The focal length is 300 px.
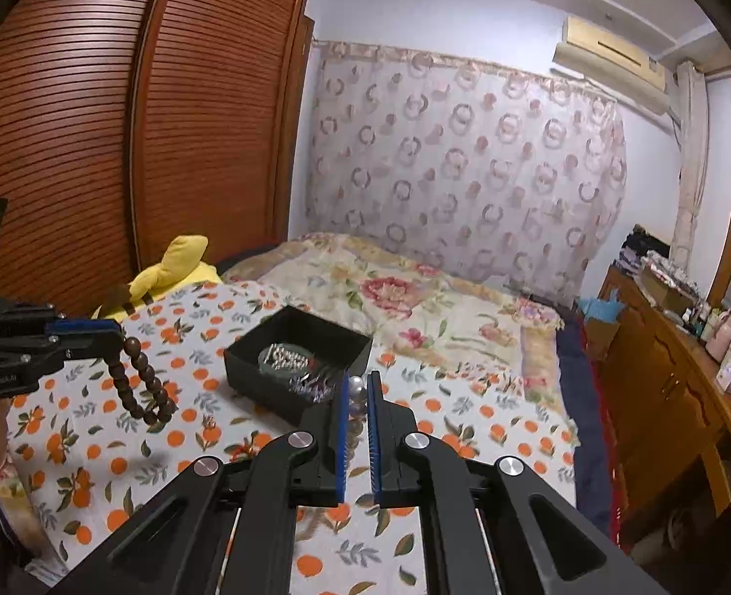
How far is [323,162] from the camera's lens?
7.100ft

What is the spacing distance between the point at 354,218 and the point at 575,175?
65.59 inches

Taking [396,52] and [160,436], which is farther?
[396,52]

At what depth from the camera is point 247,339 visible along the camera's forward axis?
339mm

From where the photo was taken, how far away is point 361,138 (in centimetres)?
199.1

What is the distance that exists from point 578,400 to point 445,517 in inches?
40.20

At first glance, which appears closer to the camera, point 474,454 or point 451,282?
point 474,454

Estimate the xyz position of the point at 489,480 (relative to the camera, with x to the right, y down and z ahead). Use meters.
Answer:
(0.034, 0.049, 0.067)

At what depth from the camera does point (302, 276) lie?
115.5cm

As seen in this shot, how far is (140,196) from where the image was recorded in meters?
0.690

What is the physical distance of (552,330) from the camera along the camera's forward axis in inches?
44.19

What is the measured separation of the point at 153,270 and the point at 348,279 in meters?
0.788

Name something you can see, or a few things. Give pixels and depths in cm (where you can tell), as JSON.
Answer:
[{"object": "black jewelry box", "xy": [296, 362], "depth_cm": 36.7}, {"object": "brown wooden bead bracelet", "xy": [140, 385]}]

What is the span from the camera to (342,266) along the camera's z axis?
4.358 feet

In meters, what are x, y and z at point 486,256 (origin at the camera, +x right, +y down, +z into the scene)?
(0.859, -0.293, 2.024)

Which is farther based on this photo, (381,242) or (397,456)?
(381,242)

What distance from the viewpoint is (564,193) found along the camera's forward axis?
161.6 cm

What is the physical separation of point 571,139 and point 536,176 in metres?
0.399
